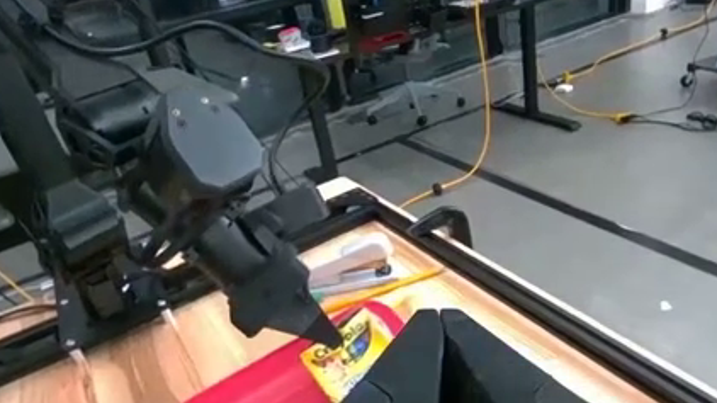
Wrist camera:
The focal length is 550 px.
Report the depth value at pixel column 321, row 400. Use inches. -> From the lens, pixel column 321, row 400 is about 18.6 inches away.
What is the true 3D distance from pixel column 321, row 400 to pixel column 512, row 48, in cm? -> Pixel column 512, row 48 lies at a distance from pixel column 321, row 400 of about 456.1 centimetres.
